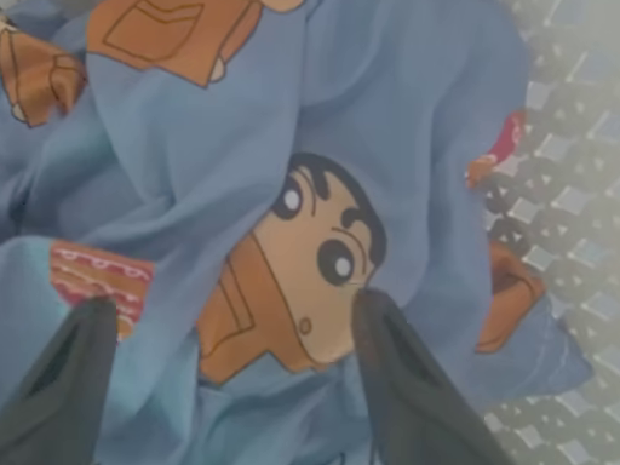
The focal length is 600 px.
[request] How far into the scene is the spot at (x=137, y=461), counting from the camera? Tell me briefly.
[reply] Depth: 0.110 metres.
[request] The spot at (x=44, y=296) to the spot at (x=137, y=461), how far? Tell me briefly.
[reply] It comes to 0.036 metres.
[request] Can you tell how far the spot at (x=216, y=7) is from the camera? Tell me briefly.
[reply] I'd say 0.114 metres.
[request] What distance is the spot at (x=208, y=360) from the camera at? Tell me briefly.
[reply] The spot at (x=208, y=360) sits about 0.108 metres away.
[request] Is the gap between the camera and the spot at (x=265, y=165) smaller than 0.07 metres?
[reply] no
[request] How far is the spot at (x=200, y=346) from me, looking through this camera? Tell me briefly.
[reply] 0.108 metres from the camera.
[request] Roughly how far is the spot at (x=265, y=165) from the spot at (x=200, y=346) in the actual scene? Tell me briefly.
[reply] Just about 0.035 metres.
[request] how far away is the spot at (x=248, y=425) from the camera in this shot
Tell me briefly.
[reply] Close to 0.115 metres.
